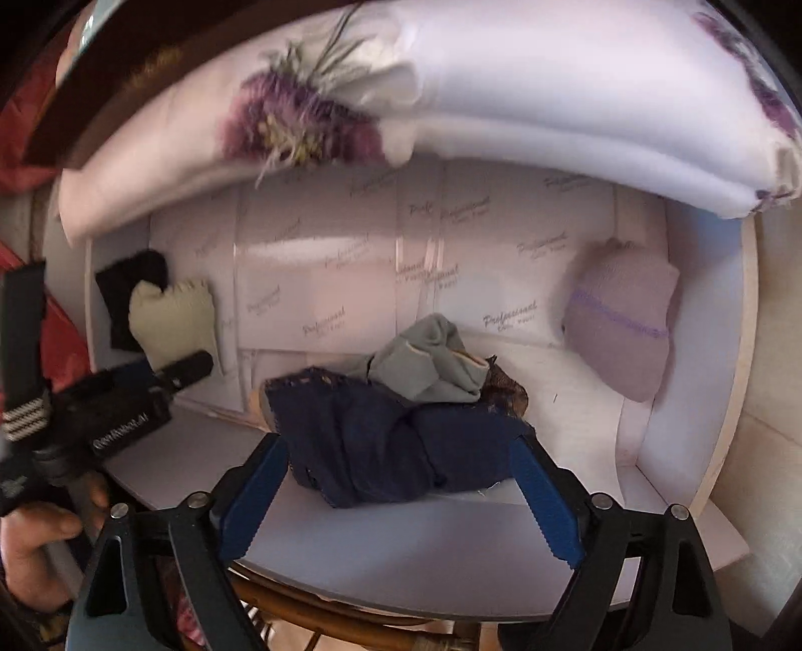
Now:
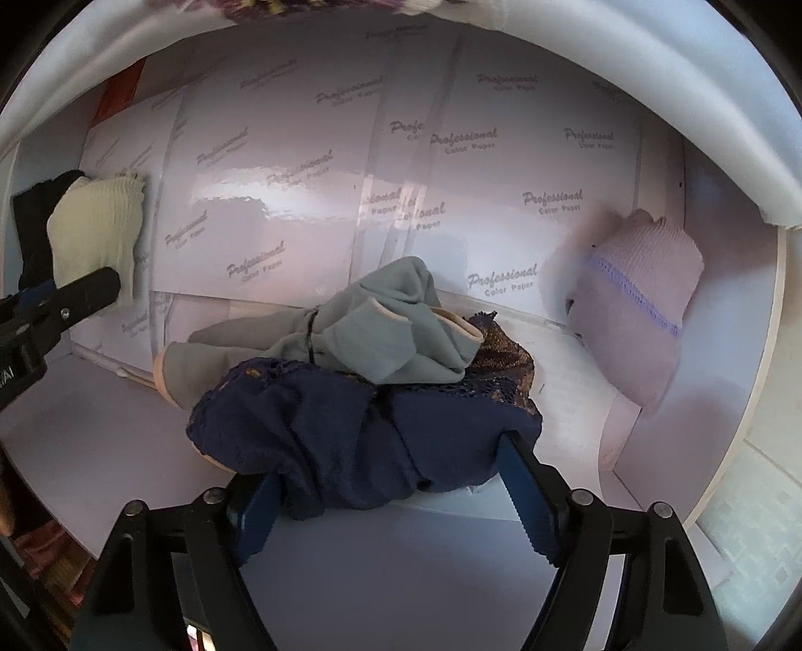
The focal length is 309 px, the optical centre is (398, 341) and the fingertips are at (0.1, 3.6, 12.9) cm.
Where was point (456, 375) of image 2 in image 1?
[473, 396]
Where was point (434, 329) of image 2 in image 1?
[451, 361]
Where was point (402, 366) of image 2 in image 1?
[427, 387]
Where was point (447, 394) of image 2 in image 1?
[465, 409]
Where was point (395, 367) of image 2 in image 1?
[423, 388]
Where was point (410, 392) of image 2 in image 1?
[434, 405]
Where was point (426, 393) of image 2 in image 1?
[449, 408]
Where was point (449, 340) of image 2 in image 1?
[463, 369]
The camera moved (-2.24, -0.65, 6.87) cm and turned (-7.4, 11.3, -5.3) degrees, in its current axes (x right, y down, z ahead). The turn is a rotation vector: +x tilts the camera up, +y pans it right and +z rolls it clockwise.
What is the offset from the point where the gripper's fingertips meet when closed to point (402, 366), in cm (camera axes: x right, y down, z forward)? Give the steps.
Same point in image 1: (427, 387)
Lens distortion: small
With the camera's turn undone = (427, 387) rotated by (7.4, -11.3, 5.3) degrees = (363, 346)
Parallax in x = 363 - 402 = -39 px
Pixels from centre = 363 - 398 = -35 px
Depth = (focal length · move right - pixels from centre · move ahead) / parallax = (309 · (-2.24) - (-35) · 6.87) / (-39) = (-692.16 - (-240.45)) / (-39) = -451.71 / (-39) = 11.6 cm
Right of the camera = (x - centre x) · depth / focal length = (402 - 398) · 11.6 / 309 = 0.2 cm
Down from the camera = (y - centre y) · depth / focal length = (366 - 341) · 11.6 / 309 = 0.9 cm
From the fingertips = (right, down, depth) - fingertips = (0.2, 0.9, 11.6) - (0.1, 3.6, 12.9) = (0.1, -2.7, -1.3) cm
Between the fingers? no
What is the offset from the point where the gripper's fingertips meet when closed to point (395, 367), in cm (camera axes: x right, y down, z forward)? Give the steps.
Same point in image 1: (423, 388)
Lens distortion: small
With the camera's turn undone = (423, 388) rotated by (7.4, -11.3, 5.3) degrees = (359, 347)
Parallax in x = 359 - 395 = -36 px
Pixels from centre = 359 - 398 = -39 px
Depth = (focal length · move right - pixels from centre · move ahead) / parallax = (309 · (-2.24) - (-39) · 6.87) / (-36) = (-692.16 - (-267.93)) / (-36) = -424.23 / (-36) = 11.8 cm
Right of the camera = (x - centre x) · depth / focal length = (395 - 398) · 11.8 / 309 = -0.1 cm
Down from the camera = (y - centre y) · depth / focal length = (367 - 341) · 11.8 / 309 = 1.0 cm
From the fingertips = (right, down, depth) - fingertips = (-0.1, 1.0, 11.8) - (0.1, 3.6, 12.9) = (-0.2, -2.6, -1.1) cm
Between the fingers? no
